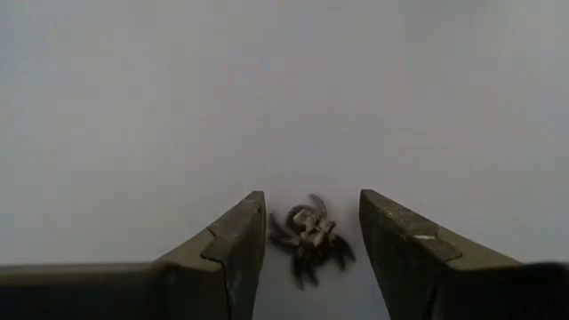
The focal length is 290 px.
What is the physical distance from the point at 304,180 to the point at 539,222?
9.1 cm

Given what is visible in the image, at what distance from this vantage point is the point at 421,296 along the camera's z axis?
0.066m

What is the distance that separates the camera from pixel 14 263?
101mm

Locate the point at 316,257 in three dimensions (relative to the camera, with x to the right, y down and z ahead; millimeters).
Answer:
(12, 35, 102)

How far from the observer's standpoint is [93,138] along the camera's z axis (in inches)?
5.09

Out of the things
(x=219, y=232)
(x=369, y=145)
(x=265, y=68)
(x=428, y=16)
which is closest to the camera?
(x=219, y=232)

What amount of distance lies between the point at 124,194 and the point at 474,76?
0.177m

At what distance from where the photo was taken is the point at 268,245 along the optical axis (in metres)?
0.104

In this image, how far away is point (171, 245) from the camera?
104mm

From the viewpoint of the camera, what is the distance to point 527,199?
114 mm

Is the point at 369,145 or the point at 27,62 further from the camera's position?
the point at 27,62

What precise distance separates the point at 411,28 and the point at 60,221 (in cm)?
20.0

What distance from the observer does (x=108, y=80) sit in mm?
148

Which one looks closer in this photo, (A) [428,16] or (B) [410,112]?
(B) [410,112]

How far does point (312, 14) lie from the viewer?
7.00 inches

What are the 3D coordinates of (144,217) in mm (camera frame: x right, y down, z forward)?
(-53, 22, 110)

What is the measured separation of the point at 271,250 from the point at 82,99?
120 millimetres

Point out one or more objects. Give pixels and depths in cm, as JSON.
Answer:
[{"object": "small dark spider", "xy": [308, 238], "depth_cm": 10.6}]
